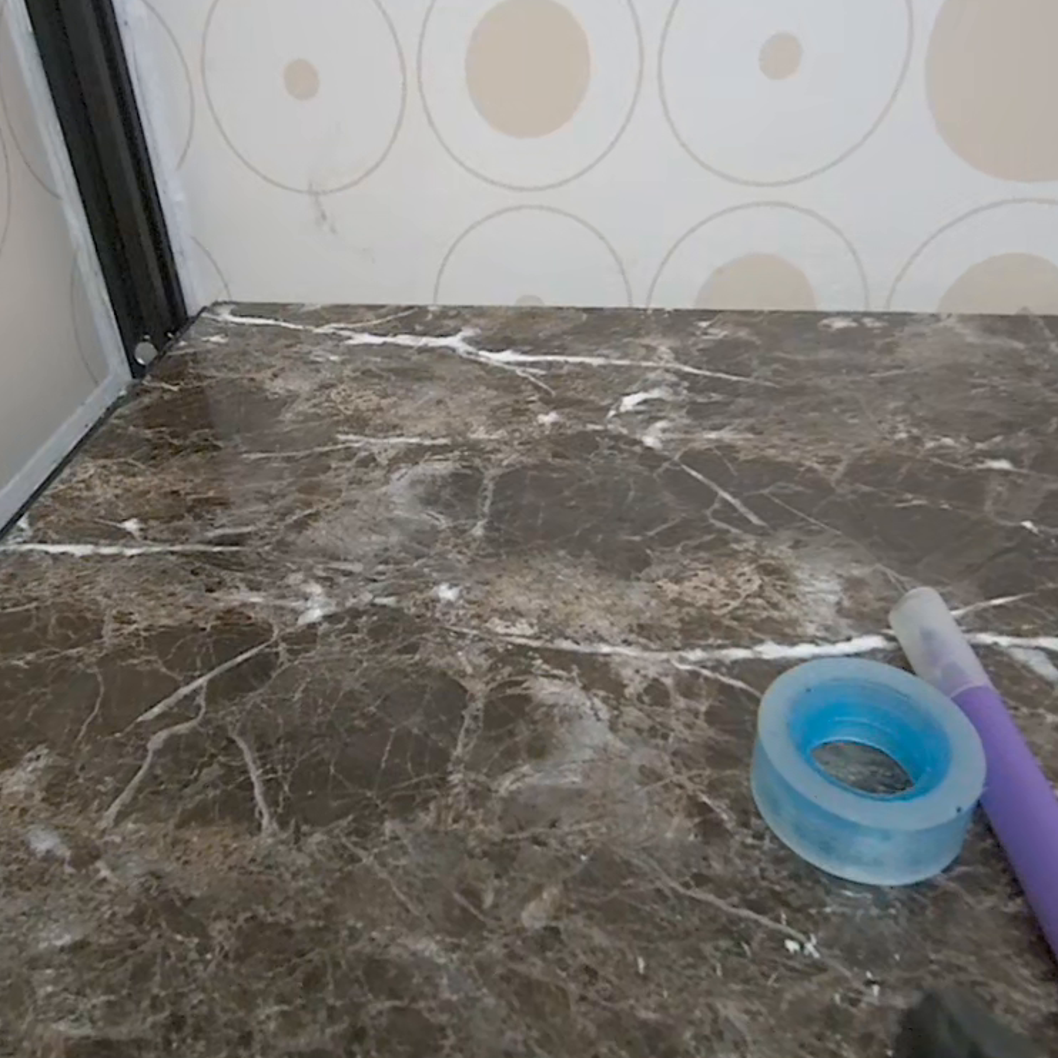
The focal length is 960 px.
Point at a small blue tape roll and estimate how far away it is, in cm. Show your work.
Location: (876, 839)
Endpoints: (830, 871), (898, 668)
Size in the image = √((898 - 830)² + (871 - 668)²) = 214 px
Physical size ≈ 5.1 cm
Distance = focal length · physical size / size in the image = 960 · 5.1 / 214 = 22.9 cm
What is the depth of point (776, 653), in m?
0.28
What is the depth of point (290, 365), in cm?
44.2
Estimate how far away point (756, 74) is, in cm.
42.7
